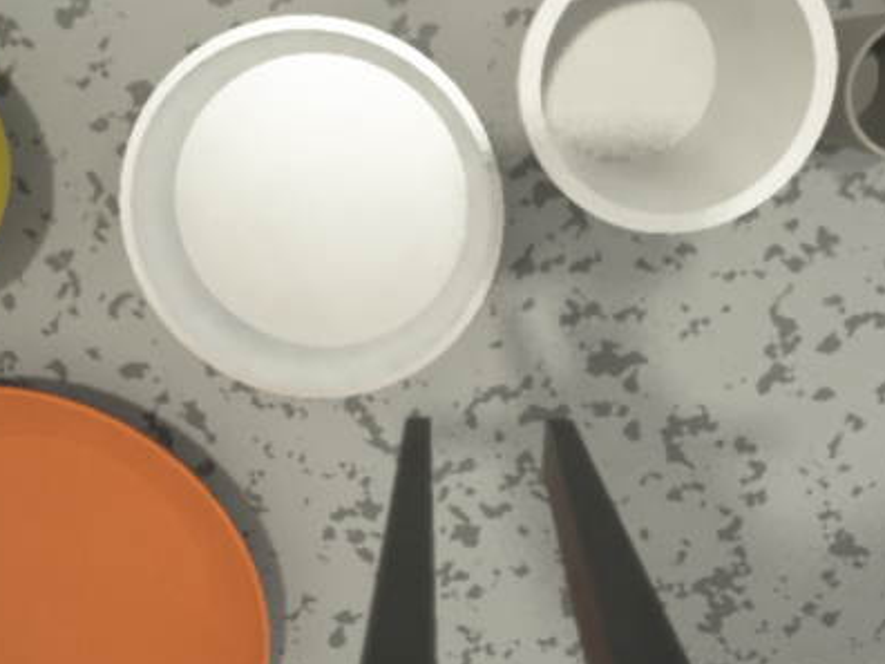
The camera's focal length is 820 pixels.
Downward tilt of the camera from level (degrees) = 71
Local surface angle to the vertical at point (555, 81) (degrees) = 90
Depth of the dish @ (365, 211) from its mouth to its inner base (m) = 0.02
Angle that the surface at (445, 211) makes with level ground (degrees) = 0
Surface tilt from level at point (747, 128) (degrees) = 86
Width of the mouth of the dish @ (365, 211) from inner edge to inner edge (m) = 0.12
